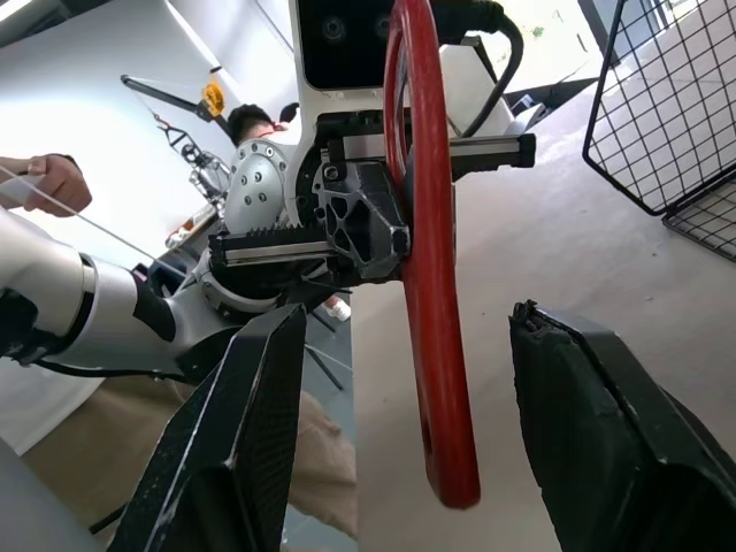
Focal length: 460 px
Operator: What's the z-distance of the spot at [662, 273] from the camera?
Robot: ~26.3 cm
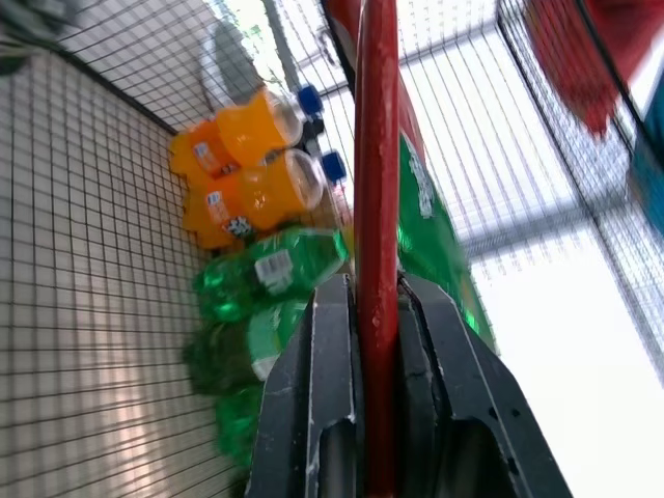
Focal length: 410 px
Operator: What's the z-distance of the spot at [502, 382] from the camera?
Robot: ~6.3 cm
